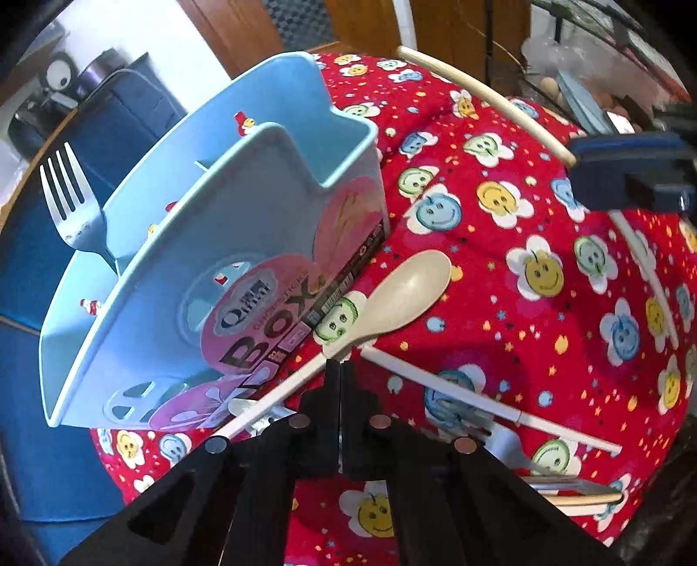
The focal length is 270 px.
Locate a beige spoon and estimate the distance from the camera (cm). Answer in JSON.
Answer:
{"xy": [392, 301], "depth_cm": 13.5}

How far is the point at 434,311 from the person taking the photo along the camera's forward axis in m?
0.134

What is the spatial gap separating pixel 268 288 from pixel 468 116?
23.5 cm

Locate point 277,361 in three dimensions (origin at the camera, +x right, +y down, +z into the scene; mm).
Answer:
(-36, 35, 145)

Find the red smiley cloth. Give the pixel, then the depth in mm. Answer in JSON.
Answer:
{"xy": [545, 340], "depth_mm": 112}

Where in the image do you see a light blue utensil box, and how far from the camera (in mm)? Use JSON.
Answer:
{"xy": [227, 244], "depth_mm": 73}

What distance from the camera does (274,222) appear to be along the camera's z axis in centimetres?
8.3

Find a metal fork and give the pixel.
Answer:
(81, 226)

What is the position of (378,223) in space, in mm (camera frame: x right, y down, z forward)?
(20, -42, 146)

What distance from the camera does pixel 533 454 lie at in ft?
0.312

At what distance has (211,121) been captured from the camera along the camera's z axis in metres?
0.093

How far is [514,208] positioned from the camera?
13.6 cm

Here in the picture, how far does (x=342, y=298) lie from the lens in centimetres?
15.3

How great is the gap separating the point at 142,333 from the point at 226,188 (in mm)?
51

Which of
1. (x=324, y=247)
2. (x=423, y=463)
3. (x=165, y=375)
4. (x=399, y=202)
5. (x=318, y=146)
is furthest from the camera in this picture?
(x=399, y=202)

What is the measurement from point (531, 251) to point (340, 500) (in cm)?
17.5

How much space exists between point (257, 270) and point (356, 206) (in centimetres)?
5.6

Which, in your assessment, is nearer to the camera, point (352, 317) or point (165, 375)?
point (165, 375)

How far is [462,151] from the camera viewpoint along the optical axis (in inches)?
6.28

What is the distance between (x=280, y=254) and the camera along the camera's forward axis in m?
0.095

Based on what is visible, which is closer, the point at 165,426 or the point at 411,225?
the point at 165,426
